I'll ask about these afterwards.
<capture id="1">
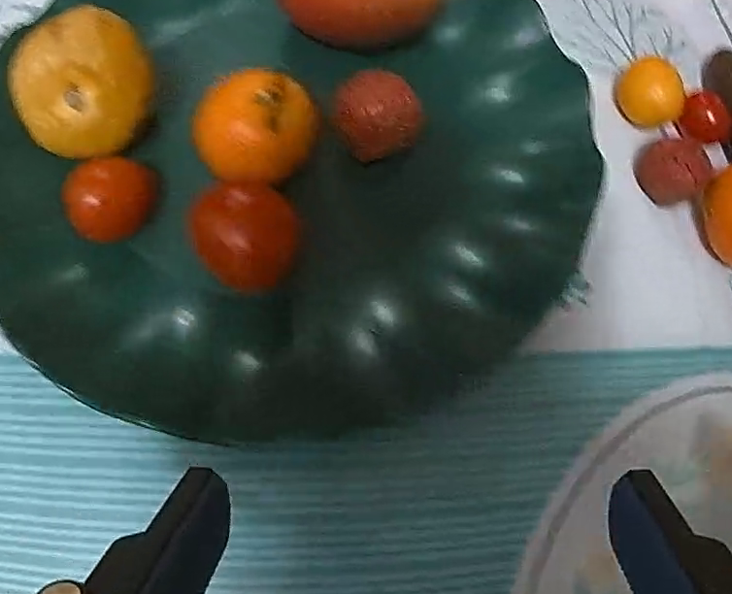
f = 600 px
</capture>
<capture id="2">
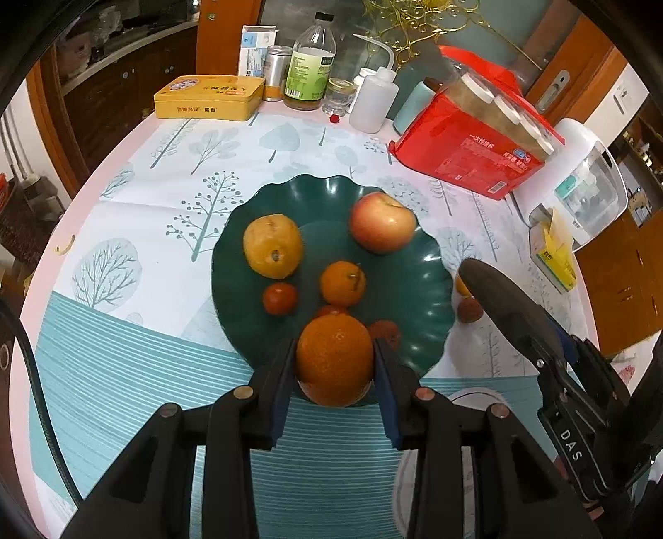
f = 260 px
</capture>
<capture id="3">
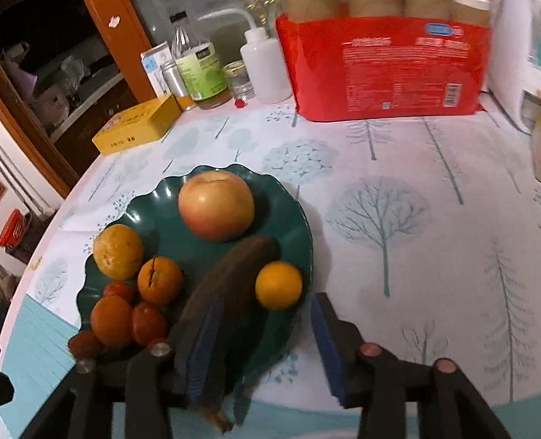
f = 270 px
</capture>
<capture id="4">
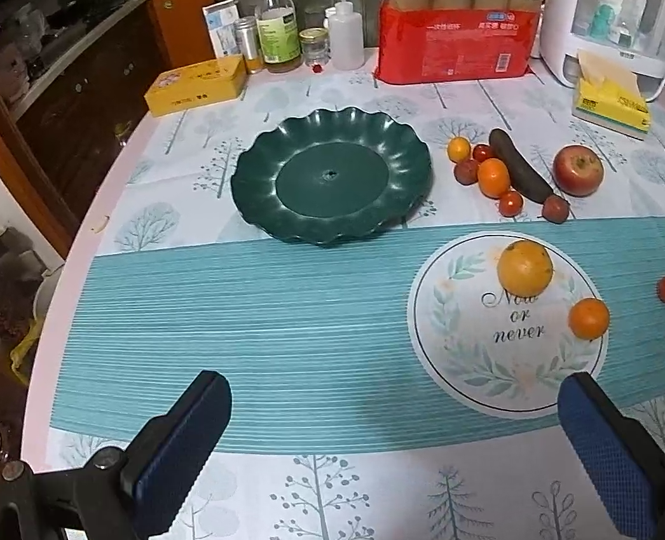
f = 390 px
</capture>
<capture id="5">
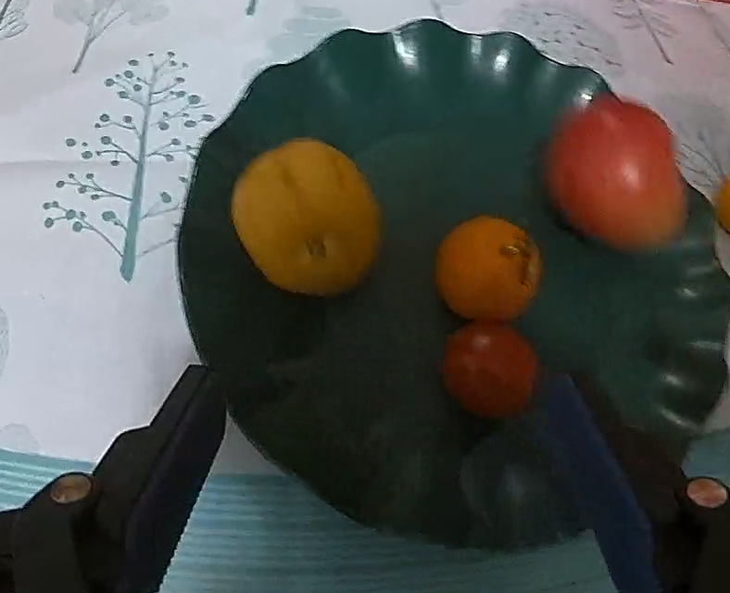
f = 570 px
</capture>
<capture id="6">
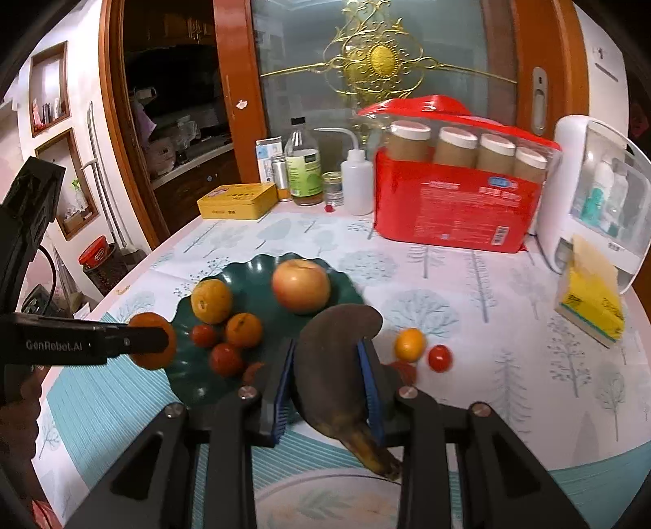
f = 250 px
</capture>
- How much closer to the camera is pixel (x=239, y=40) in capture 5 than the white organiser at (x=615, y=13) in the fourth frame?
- 0.188 metres.
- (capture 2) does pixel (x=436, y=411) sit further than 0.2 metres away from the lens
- No.
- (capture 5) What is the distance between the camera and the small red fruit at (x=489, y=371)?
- About 0.194 metres.
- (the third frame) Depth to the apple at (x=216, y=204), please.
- About 0.204 metres.
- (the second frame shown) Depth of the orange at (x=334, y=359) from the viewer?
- About 0.101 metres.
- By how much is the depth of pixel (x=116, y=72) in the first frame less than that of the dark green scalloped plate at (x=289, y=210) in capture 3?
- 0.047 metres.
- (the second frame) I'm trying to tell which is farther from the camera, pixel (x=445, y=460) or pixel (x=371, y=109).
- Pixel (x=371, y=109).
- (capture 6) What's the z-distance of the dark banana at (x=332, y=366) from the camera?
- About 0.100 metres.
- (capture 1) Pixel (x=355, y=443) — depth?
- About 0.189 metres.
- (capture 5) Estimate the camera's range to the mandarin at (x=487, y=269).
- About 0.200 metres.
